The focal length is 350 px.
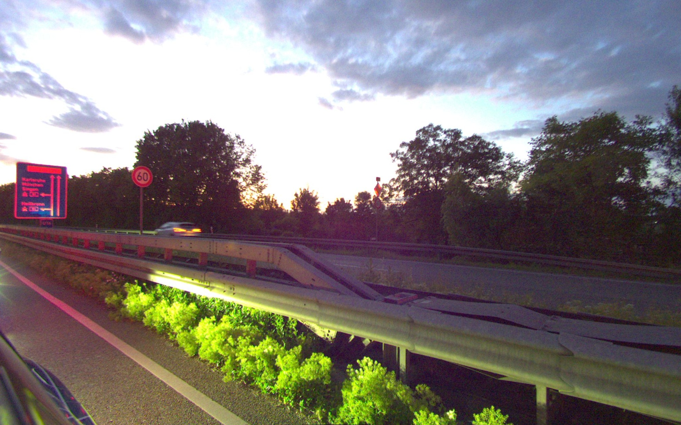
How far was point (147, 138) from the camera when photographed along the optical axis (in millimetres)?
37621

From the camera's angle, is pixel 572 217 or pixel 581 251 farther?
pixel 572 217

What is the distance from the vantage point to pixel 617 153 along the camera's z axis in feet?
41.5

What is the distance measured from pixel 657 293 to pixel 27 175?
2943cm

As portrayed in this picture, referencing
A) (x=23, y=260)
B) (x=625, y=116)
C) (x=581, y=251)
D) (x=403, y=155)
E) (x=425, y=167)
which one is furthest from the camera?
(x=403, y=155)

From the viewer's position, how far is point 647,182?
13.6 m

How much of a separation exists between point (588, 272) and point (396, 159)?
2420cm

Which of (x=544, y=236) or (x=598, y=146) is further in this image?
(x=544, y=236)

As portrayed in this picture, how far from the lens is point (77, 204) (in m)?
61.4

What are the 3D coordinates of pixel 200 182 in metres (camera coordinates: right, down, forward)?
(-12.55, -2.62, 32.96)

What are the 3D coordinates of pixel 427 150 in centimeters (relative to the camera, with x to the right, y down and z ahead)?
(861, -552, 3305)

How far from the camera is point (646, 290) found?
8.79m

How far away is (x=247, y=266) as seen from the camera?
7.84 meters

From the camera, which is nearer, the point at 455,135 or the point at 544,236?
the point at 544,236

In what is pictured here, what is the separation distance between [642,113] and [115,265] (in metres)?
17.7

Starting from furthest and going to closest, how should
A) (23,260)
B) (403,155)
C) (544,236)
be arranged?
(403,155) > (544,236) > (23,260)

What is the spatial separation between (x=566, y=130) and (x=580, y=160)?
4.57 ft

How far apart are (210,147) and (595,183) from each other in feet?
109

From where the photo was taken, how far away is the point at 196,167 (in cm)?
3501

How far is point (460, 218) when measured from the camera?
20.3 meters

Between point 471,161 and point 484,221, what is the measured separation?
50.0 ft

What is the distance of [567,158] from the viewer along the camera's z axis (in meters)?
15.5

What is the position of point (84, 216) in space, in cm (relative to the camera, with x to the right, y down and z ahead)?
(-4493, 90, 6346)
